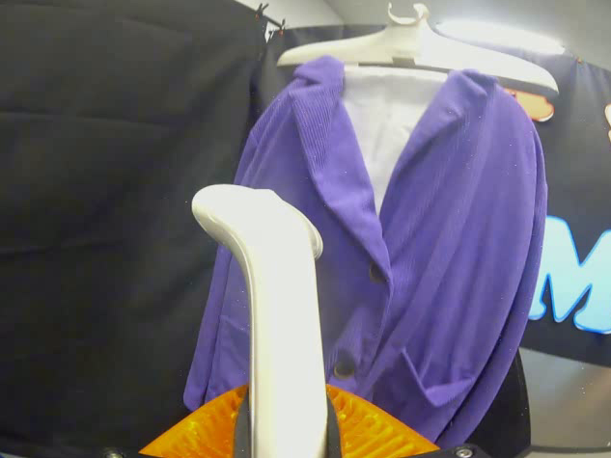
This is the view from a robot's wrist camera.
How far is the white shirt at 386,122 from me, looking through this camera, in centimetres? 32.7
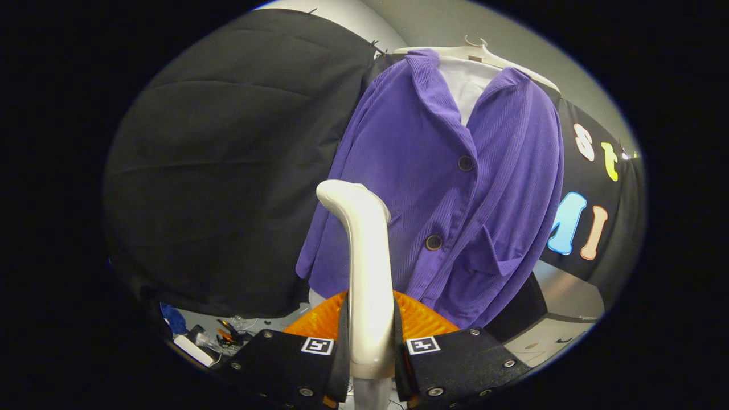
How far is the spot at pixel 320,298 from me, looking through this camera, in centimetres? 30.1
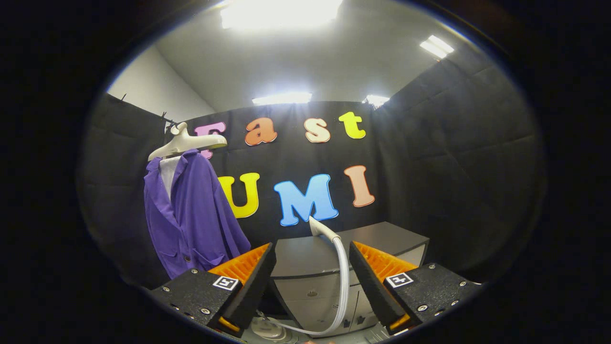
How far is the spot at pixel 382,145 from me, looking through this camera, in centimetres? 105.1
